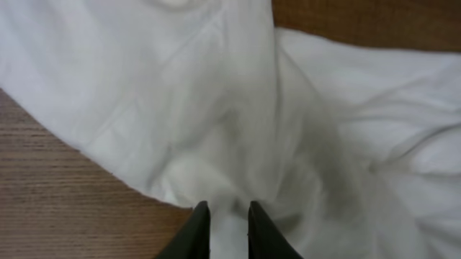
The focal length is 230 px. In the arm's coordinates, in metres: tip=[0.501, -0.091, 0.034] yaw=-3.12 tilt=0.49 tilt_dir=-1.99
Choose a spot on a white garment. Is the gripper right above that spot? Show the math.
White garment: pixel (167, 83)
Going straight down, the gripper lands at: (215, 191)
Gap right in the image ≈ -0.026 m
Gap up in the image ≈ 0.059 m
Image right, in the arm's axes = (cos(yaw), sin(yaw)) = (cos(-3.12), sin(-3.12)) = (-1.000, -0.022)
Image up, in the arm's axes = (-sin(yaw), cos(yaw)) = (0.022, -1.000)
Move = gap right × image right + gap up × image up = -0.026 × (-1.000, -0.022) + 0.059 × (0.022, -1.000) = (0.027, -0.058) m
Goal = tip + move = (0.501, -0.091) + (0.027, -0.058) = (0.528, -0.149) m
Length of the move = √(0.027² + (-0.058)²) = 0.064 m
Lined up (within 0.02 m)? 0.064 ≥ 0.02, so no
